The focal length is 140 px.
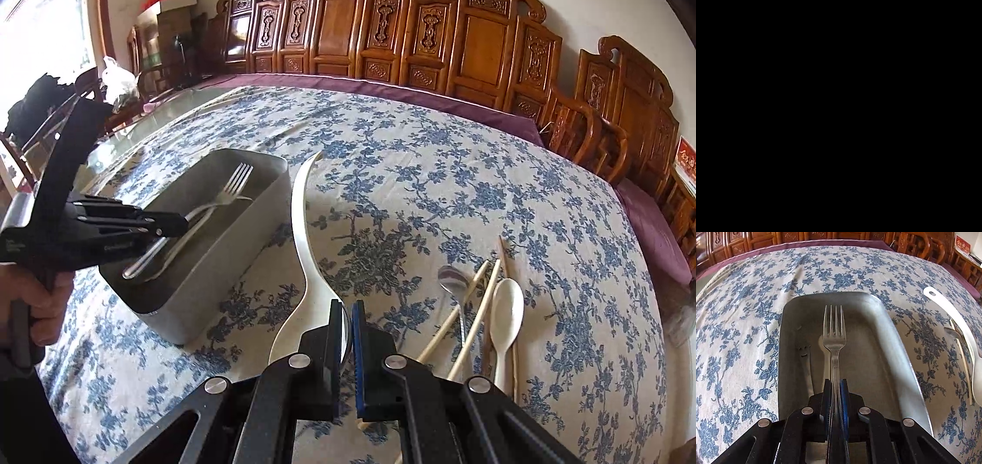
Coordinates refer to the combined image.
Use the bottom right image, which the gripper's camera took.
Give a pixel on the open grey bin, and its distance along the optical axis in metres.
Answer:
(882, 320), 0.171 metres

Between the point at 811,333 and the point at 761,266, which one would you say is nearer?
the point at 811,333

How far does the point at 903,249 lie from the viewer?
70.7cm

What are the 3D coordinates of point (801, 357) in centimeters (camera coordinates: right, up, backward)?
(-4.9, -1.2, -17.8)

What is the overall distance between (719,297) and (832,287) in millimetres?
299

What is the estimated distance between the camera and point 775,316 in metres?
0.215

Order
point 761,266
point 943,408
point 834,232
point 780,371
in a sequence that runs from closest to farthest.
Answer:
point 780,371 < point 943,408 < point 761,266 < point 834,232

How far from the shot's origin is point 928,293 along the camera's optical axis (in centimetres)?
12.8

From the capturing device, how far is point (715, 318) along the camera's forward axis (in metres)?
0.213

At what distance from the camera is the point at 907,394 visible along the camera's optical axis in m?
0.128

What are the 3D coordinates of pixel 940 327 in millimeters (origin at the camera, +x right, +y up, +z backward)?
(207, 42, -233)

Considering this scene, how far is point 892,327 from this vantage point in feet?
0.481

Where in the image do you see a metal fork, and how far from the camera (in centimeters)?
[835,339], 16.0 centimeters

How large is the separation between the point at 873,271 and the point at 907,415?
1.120 ft

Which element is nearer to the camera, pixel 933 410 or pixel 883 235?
pixel 933 410

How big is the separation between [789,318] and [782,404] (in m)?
0.100

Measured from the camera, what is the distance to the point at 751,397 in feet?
0.474

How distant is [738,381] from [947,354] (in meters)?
0.335

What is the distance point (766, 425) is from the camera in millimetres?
63
